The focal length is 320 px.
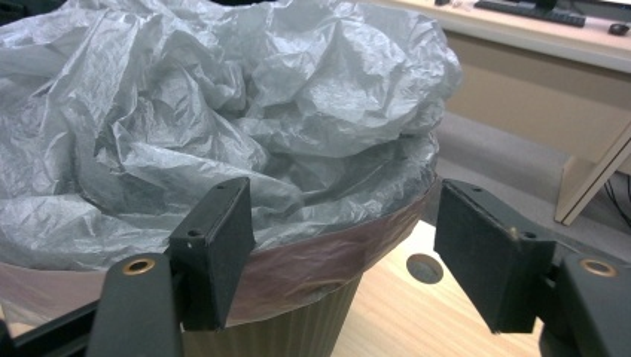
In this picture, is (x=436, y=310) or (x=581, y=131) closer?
(x=436, y=310)

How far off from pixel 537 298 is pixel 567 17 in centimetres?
176.1

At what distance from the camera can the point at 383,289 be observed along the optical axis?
405 millimetres

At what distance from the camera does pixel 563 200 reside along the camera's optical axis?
153.4cm

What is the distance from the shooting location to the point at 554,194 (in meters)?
1.659

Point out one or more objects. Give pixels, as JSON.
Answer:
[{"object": "pinkish band", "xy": [313, 268]}]

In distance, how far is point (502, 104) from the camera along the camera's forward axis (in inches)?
55.23

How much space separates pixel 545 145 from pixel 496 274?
1626 mm

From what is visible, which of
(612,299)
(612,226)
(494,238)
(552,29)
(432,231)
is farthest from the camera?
(612,226)

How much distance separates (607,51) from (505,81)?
321 millimetres

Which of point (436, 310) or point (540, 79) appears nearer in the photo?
point (436, 310)

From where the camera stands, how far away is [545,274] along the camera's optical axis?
2.73 inches

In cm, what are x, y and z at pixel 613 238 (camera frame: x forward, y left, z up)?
(141.7, -131.6, -26.4)

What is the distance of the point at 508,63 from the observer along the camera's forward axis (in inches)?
51.73

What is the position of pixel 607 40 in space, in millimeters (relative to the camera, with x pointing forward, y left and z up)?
(1160, -1053, 497)

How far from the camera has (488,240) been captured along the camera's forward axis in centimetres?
7.8

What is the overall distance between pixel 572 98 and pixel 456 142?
0.749 meters

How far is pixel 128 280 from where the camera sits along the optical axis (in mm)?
61
